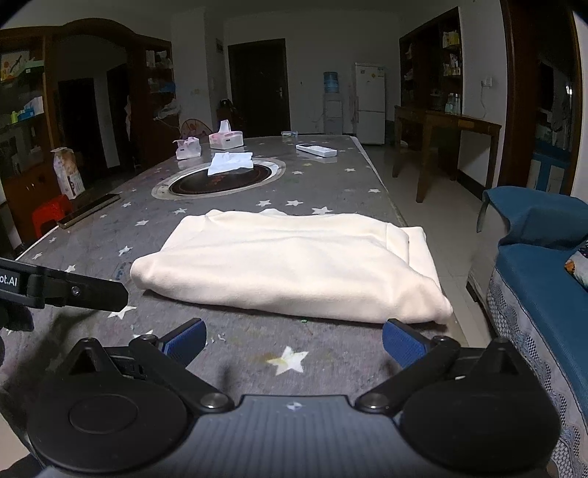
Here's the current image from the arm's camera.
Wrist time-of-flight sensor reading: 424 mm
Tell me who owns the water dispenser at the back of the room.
I can't tell from the photo who owns the water dispenser.

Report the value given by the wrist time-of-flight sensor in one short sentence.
The wrist time-of-flight sensor reads 424 mm.

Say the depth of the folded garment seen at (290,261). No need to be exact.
The folded garment seen at (290,261) sits about 0.2m away.

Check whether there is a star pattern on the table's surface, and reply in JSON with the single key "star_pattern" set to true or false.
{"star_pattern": true}

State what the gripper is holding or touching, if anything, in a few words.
Nothing

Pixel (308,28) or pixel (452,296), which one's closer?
I'd say pixel (452,296).

